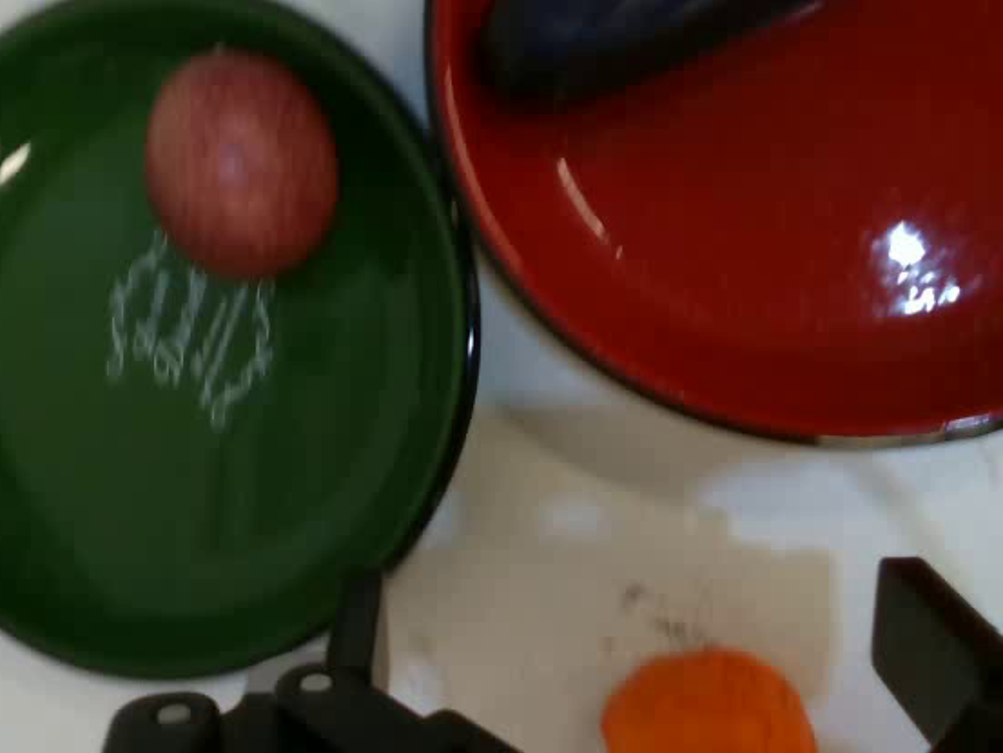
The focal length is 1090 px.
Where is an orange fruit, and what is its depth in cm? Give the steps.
Position in the image: (706, 712)
Endpoints: (603, 709), (806, 709)
Span in the image = 806 − 603 = 203 px
Physical span ≈ 5.8 cm
Depth = focal length × physical span / span in the image = 1090 × 5.8 / 203 = 31.1 cm
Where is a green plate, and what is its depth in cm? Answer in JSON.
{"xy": [62, 494], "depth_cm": 40.1}
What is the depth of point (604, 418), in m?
0.351
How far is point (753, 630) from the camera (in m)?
0.339
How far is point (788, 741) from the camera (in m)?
0.304
